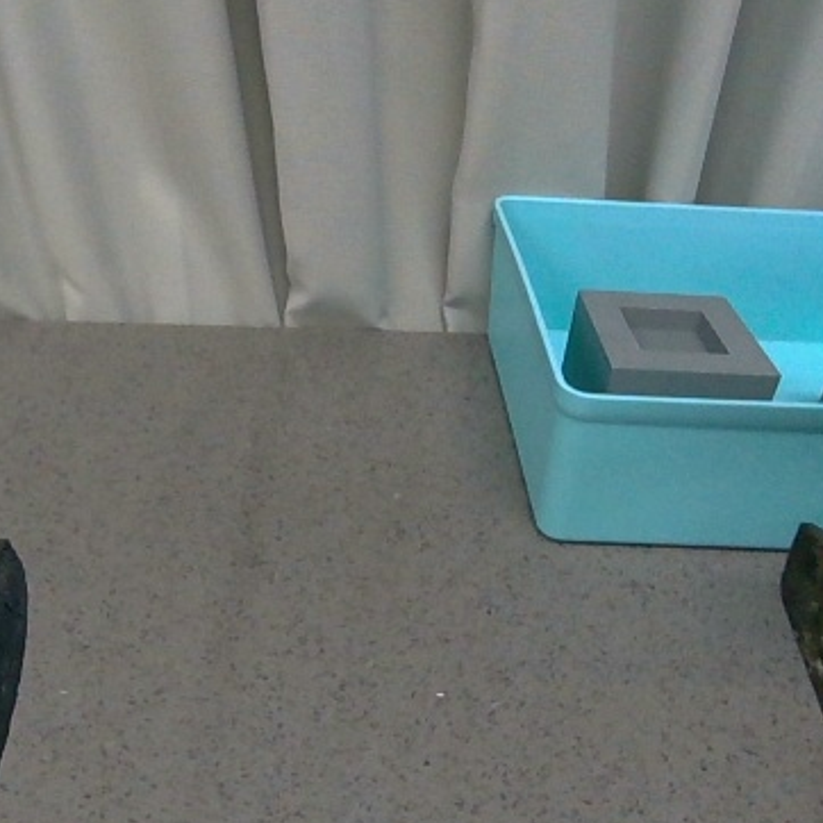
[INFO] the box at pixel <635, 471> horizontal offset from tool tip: right by 0.154 meters
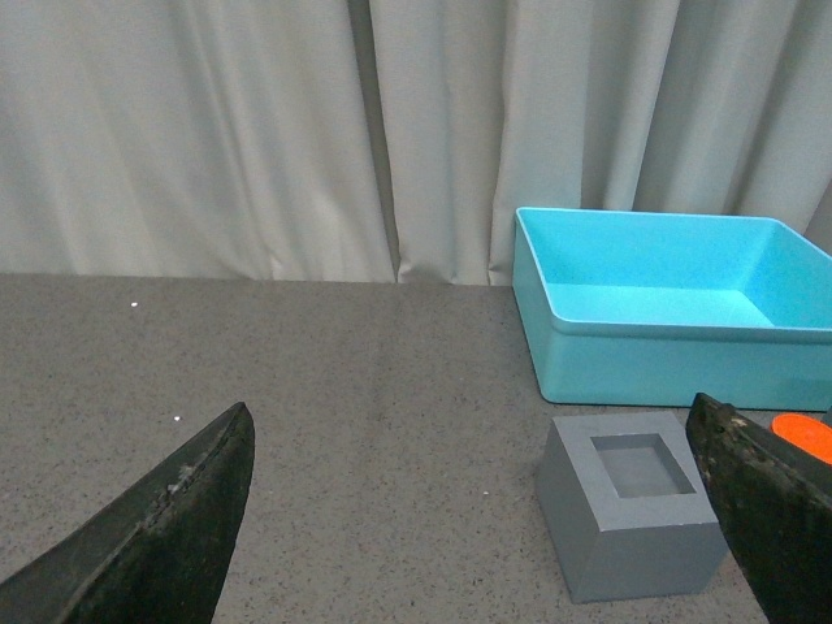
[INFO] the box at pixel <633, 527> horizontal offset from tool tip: right by 0.114 meters
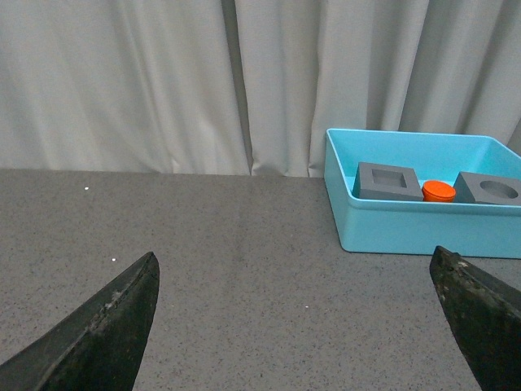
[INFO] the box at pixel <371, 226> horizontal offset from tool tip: right by 0.146 meters
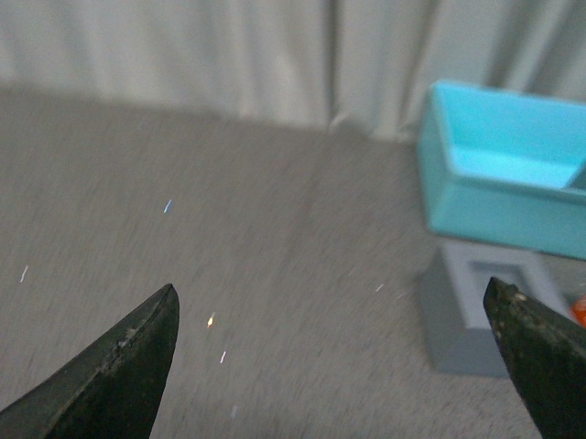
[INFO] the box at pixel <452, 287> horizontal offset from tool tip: right by 0.127 meters
